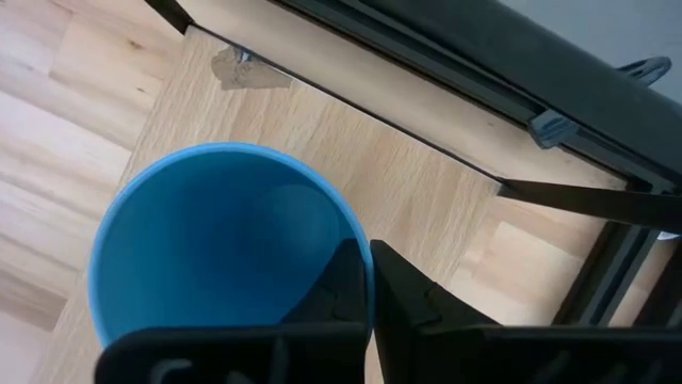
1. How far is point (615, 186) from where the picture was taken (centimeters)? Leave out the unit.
24.0
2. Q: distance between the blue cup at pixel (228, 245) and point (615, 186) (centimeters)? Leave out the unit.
26.0
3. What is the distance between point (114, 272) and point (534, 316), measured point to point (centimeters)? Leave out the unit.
26.5
